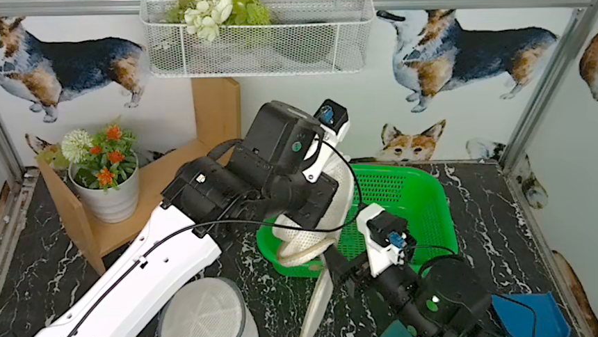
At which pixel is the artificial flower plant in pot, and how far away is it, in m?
(102, 166), 0.942 m
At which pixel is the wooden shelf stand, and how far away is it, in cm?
(217, 123), 106.2 cm
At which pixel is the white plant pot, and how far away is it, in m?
(110, 205), 0.989 m
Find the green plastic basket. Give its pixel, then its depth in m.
(422, 203), 1.087 m
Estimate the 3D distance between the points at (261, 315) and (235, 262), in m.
0.13
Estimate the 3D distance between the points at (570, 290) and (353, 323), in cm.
48.4
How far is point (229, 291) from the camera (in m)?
0.89
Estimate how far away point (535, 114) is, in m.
1.14
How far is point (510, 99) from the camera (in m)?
1.15
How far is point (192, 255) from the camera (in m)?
0.47
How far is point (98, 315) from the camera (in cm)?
45.6
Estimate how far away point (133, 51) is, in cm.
104.2
